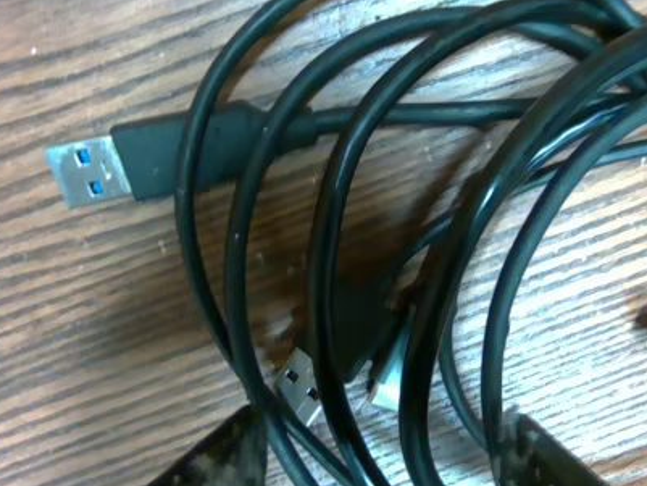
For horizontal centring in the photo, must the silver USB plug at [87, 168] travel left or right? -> right
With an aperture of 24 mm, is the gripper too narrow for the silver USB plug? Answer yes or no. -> no
